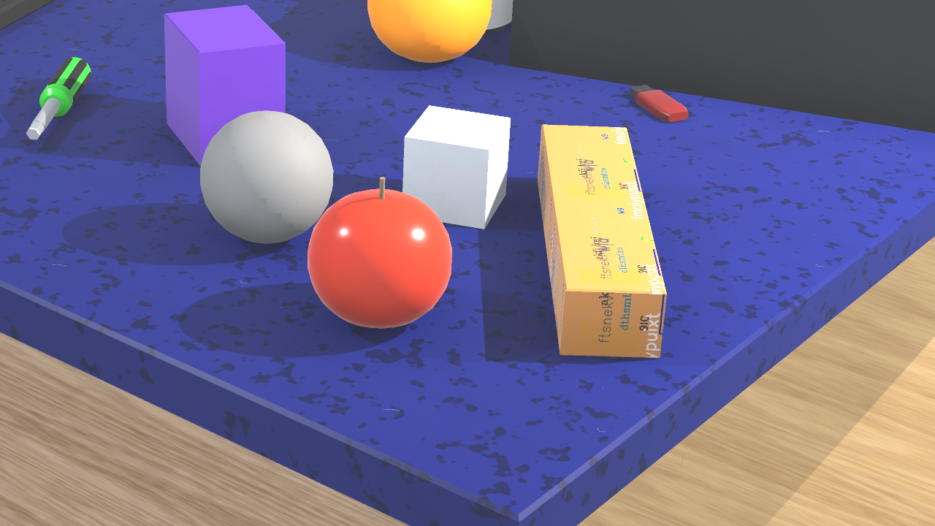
### What's the z-distance of the screwdriver at pixel (60, 93) from the camera? Tell me briefly.
Roughly 109.7 cm.

### Give me the depth of the ball at pixel (266, 177). Answer in a sentence.
It's roughly 93.5 cm from the lens.

### the depth at the plug at pixel (659, 104)? Tell me briefly.
Approximately 114.9 cm.

### Report the depth value at point (626, 147). Tell me briefly.
Close to 102.0 cm.

### Out of point (513, 120) and the box at pixel (599, 244), which is closer in? Answer in a sentence.
It's the box at pixel (599, 244).

